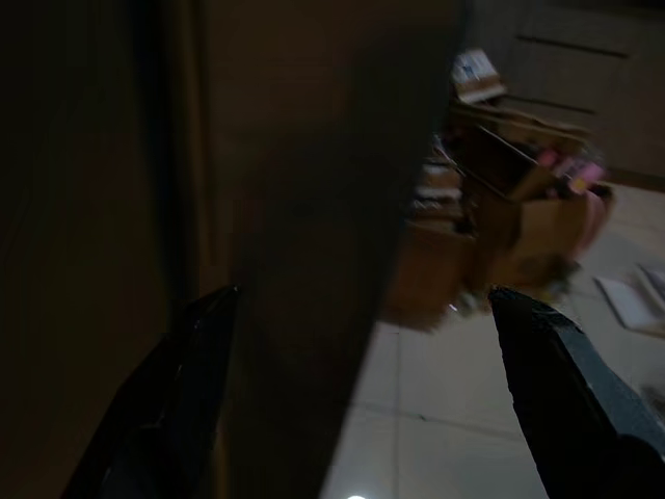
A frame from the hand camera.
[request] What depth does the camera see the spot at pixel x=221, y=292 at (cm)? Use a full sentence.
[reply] In this image, the depth of the spot at pixel x=221, y=292 is roughly 10.2 cm.
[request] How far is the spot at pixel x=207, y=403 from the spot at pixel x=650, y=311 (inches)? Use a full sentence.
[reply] The vector from the spot at pixel x=207, y=403 to the spot at pixel x=650, y=311 has a length of 49.6 in.
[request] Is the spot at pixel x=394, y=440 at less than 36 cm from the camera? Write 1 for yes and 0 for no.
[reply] 0
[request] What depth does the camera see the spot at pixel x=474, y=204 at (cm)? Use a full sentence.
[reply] The spot at pixel x=474, y=204 is at a depth of 91.1 cm.
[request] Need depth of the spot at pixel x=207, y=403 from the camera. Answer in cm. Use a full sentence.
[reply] Looking through the camera, the spot at pixel x=207, y=403 is about 8.4 cm away.
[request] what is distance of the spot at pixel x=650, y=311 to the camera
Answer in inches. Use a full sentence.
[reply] The spot at pixel x=650, y=311 appears at a camera distance of 40.7 in.
